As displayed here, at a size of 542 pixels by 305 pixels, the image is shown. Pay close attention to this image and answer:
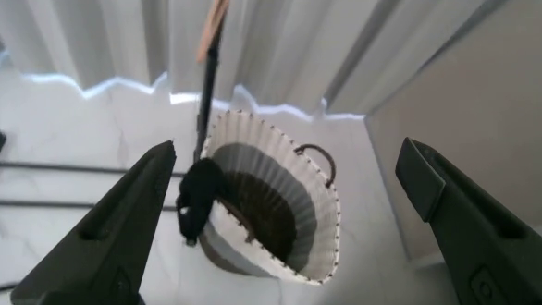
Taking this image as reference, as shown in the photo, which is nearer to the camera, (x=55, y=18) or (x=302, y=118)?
(x=55, y=18)

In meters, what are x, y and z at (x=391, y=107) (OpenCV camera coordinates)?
(0.614, -0.228, 1.529)

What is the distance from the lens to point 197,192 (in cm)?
66.1

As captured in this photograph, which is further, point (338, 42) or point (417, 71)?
point (417, 71)

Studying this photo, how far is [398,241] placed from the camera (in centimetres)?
135.0

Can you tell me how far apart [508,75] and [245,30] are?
3.062ft

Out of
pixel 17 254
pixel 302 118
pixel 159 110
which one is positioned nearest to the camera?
pixel 17 254

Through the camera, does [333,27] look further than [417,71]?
No

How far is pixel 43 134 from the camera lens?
112.8 centimetres

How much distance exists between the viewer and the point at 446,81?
125.5 cm

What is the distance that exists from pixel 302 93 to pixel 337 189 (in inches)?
19.33

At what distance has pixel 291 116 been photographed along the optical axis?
1556 millimetres

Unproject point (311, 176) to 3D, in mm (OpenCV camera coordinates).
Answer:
(123, 75, 913)

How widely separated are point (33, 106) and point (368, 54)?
1414 mm

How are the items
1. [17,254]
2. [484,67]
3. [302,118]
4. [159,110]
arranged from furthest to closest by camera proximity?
[302,118] → [159,110] → [484,67] → [17,254]

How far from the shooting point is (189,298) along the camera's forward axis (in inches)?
39.57

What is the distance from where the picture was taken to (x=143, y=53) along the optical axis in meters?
1.19

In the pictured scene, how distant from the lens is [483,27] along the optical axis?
1138 mm

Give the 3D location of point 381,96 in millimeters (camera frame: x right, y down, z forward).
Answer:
(574, -290, 1561)

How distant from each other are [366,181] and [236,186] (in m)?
0.70

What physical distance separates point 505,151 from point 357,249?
0.65 meters

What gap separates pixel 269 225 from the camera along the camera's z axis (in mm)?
1086

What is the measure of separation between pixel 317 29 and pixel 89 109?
1.00 m
